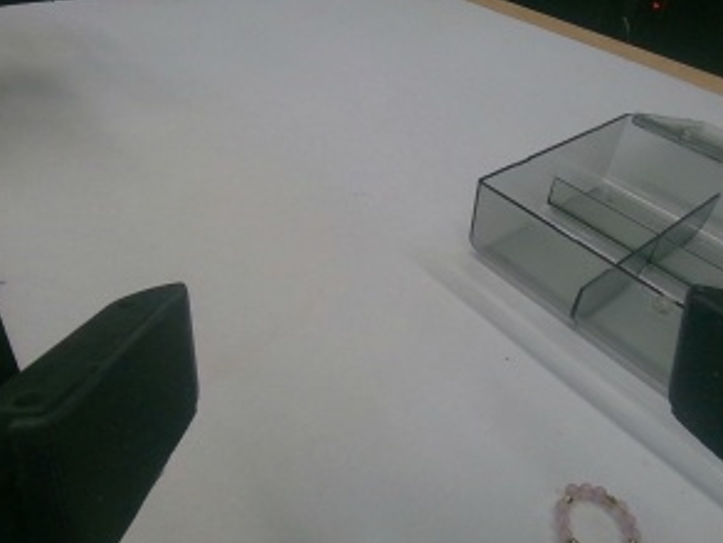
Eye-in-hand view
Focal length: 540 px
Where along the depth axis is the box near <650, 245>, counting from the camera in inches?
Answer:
9.4
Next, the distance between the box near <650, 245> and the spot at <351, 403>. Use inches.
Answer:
6.0
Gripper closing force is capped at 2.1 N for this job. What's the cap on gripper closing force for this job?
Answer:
The closing force is capped at 2.1 N.
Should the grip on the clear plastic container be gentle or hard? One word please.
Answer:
Gentle
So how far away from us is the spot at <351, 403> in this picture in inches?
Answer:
7.9
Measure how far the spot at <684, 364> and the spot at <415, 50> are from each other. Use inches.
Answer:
17.0
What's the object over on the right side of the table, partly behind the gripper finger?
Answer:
A clear divided plastic box
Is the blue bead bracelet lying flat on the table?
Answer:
The bead bracelet is pale pink, not blue.
